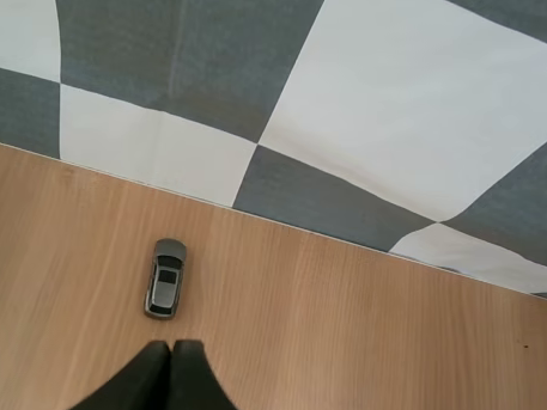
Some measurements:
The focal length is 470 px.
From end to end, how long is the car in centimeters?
6.6cm.
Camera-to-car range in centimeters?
36.0cm.
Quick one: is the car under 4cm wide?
Yes.
